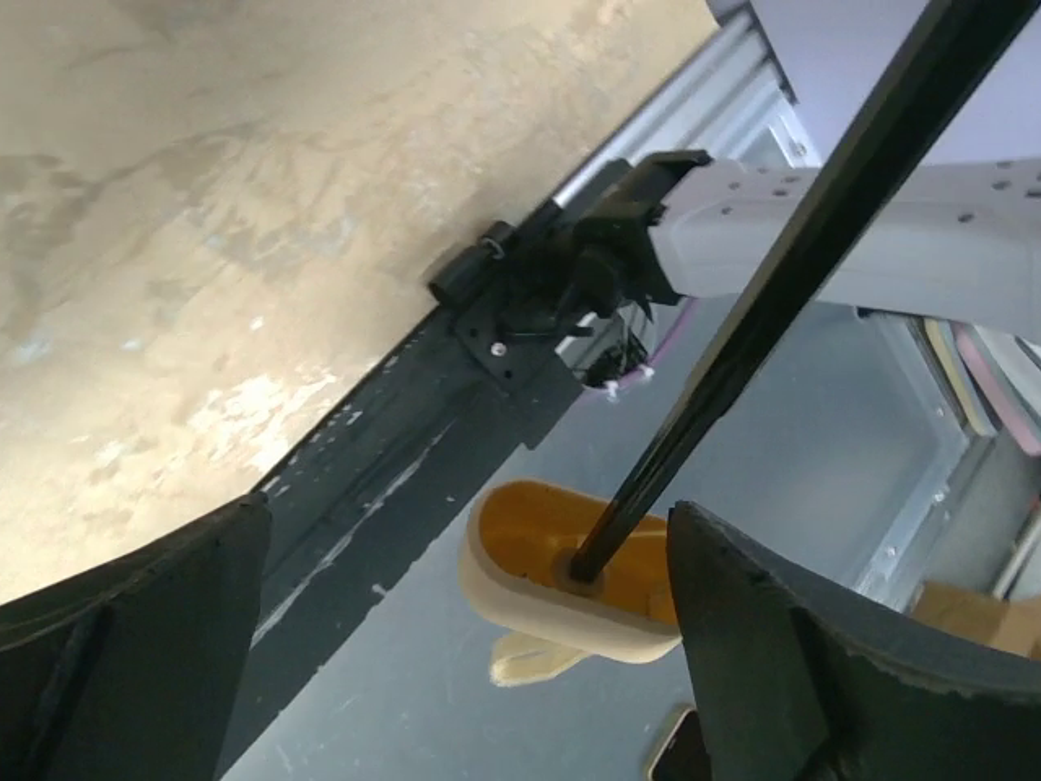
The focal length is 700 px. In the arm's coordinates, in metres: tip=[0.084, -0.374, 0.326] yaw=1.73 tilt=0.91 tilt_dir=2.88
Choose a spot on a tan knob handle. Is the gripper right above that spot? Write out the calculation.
Tan knob handle: at (539, 562)
Where the gripper would land: (247, 420)
Error right in the picture ≈ 0.014 m
Error up in the picture ≈ -0.012 m
Picture right, in the arm's axes = (cos(yaw), sin(yaw)) = (cos(1.73), sin(1.73)) = (-0.159, 0.987)
Picture up, in the arm's axes = (-sin(yaw), cos(yaw)) = (-0.987, -0.159)
Move = error right × picture right + error up × picture up = 0.014 × (-0.159, 0.987) + (-0.012) × (-0.987, -0.159) = (0.010, 0.016) m
Goal = tip + move = (0.084, -0.374) + (0.010, 0.016) = (0.094, -0.358) m
Length of the move = √(0.010² + 0.016²) = 0.019 m
Lined up (within 0.02 m)? 0.019 < 0.02, so yes
